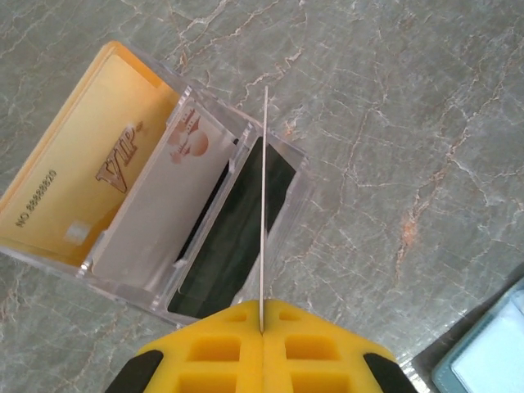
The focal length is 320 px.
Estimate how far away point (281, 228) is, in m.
0.202
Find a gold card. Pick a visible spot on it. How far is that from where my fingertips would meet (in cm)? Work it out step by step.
Where the fingertips would meet: pixel (262, 316), depth: about 9.4 cm
Gold card: pixel (68, 191), depth: about 13.2 cm
Ahead = object depth - fingertip depth = 13.2 - 9.4 = 3.8 cm
Right of the fingertips: about -8.0 cm
Down from the fingertips: about -3.7 cm
Distance = sqrt(ahead^2 + right^2 + down^2) = sqrt(3.8^2 + (-8.0)^2 + (-3.7)^2) = 9.6 cm
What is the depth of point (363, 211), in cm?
21.0
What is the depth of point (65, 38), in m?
0.208
